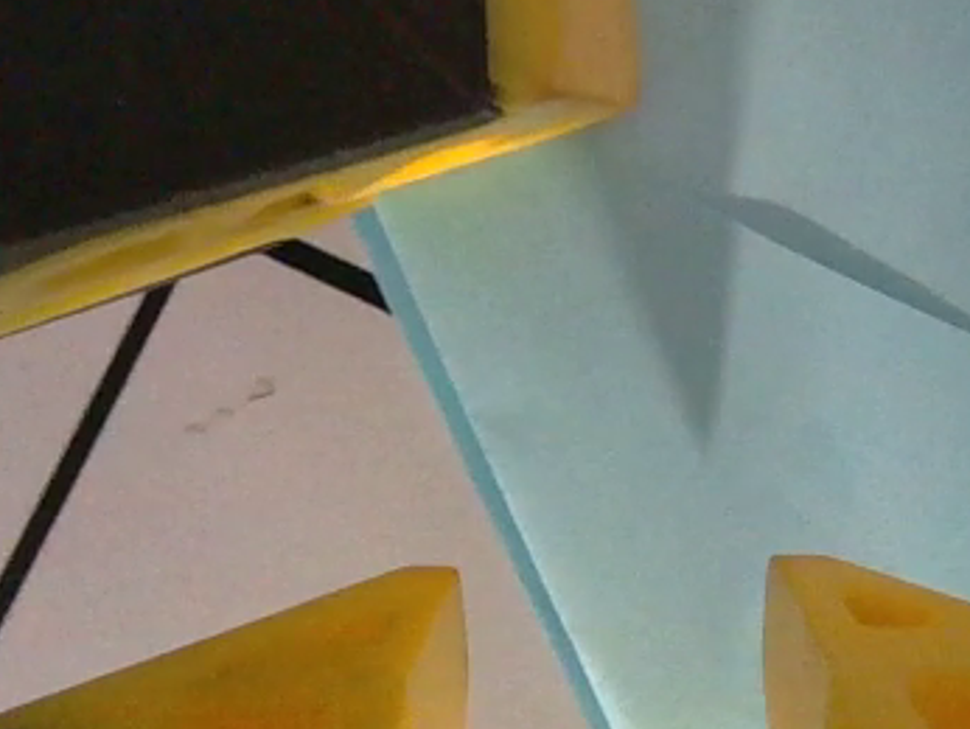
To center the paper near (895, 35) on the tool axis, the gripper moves 3.8 cm right and 2.9 cm up.
